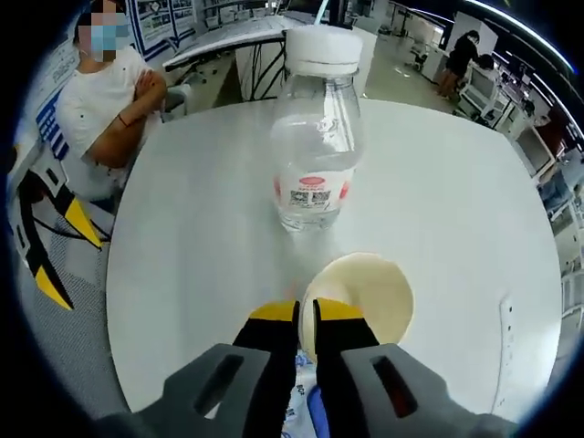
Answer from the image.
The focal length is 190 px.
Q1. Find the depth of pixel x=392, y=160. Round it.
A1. 25 centimetres

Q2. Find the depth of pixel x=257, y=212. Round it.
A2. 21 centimetres

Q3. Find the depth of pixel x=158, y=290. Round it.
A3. 16 centimetres

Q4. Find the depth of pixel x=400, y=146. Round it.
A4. 27 centimetres

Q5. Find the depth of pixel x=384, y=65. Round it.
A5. 245 centimetres

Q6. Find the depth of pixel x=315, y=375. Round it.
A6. 12 centimetres

